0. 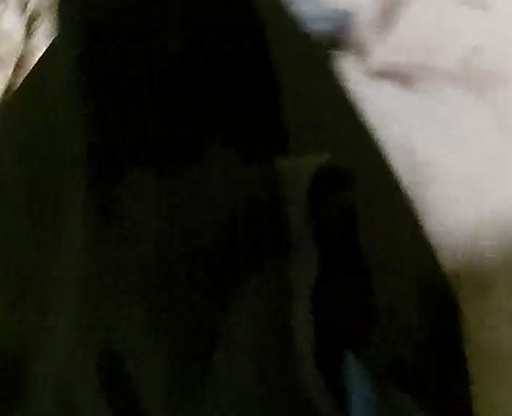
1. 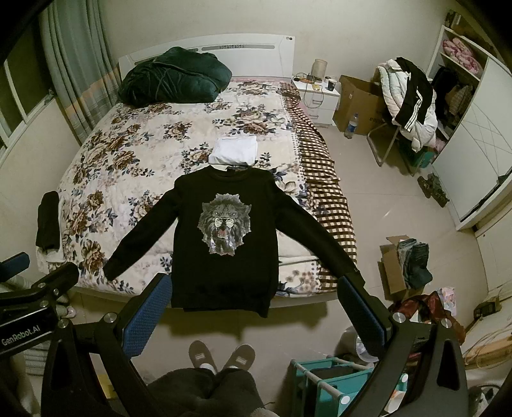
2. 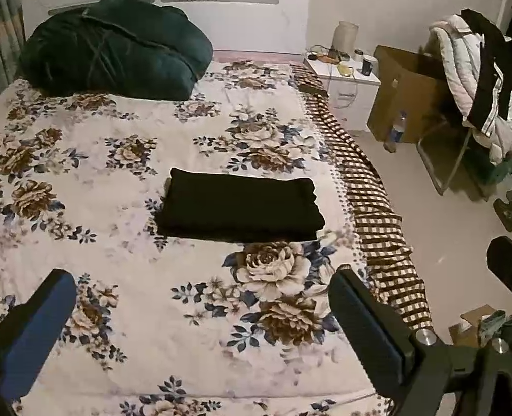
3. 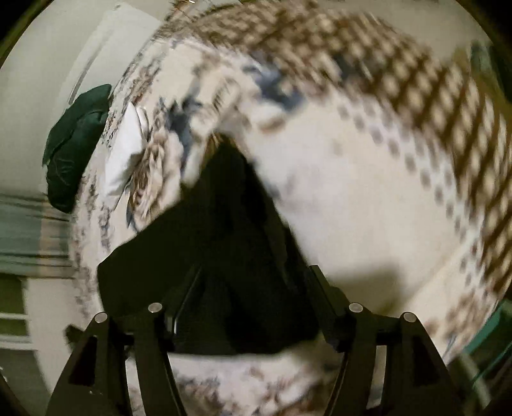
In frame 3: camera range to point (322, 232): 19 cm
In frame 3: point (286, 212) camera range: 21 cm
